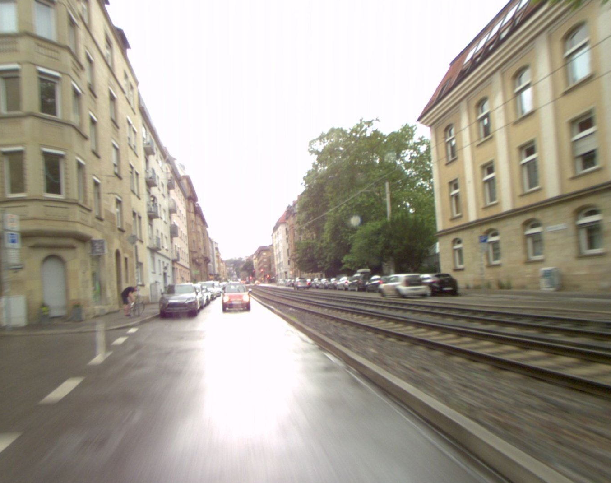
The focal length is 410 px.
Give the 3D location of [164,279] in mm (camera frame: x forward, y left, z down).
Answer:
(35853, 13220, 3479)

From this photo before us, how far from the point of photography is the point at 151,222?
32.3m

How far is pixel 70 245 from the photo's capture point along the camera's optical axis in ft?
50.9

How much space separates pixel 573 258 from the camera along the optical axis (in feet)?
73.7

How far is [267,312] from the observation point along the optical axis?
15861 mm

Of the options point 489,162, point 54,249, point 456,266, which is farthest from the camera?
point 456,266

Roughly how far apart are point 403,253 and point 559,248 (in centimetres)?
1869

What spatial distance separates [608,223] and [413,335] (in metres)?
15.5

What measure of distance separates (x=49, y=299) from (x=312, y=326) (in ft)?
37.9

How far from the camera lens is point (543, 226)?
2439cm

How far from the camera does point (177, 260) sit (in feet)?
145

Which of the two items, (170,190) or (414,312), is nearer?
(414,312)

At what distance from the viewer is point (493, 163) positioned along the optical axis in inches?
1169

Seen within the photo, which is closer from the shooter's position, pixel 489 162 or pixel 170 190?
pixel 489 162

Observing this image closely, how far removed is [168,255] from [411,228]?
76.8 feet

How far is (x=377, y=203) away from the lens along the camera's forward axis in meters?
53.5

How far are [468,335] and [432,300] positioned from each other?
27.3 feet

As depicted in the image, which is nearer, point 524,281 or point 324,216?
point 524,281

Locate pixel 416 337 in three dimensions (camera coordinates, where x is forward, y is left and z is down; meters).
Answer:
(9.48, -2.34, 2.16)

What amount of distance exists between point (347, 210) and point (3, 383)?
1858 inches

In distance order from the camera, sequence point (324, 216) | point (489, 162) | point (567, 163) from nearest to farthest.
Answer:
point (567, 163) → point (489, 162) → point (324, 216)

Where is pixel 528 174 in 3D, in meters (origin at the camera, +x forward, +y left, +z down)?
(26.05, -11.99, -3.56)

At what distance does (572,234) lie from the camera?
22550 millimetres
